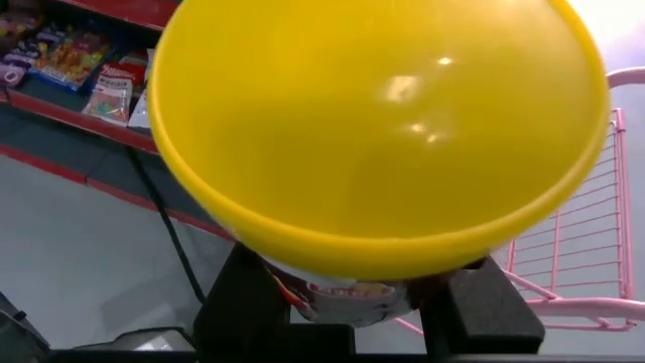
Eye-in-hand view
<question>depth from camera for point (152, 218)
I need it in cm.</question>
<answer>123.6 cm</answer>
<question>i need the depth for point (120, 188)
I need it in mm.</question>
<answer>1191 mm</answer>
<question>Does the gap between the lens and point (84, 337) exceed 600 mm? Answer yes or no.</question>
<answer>Yes</answer>
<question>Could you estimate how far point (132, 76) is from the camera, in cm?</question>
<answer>84.6 cm</answer>
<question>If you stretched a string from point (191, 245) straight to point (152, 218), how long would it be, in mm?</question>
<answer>191 mm</answer>
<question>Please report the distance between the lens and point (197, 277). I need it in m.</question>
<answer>1.160 m</answer>
